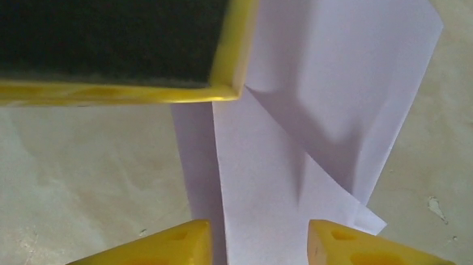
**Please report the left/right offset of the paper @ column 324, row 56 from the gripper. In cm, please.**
Right: 3.0 centimetres.

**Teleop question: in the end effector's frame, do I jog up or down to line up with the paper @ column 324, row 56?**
Up.

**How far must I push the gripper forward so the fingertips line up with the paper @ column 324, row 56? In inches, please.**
Approximately 3.1 inches.

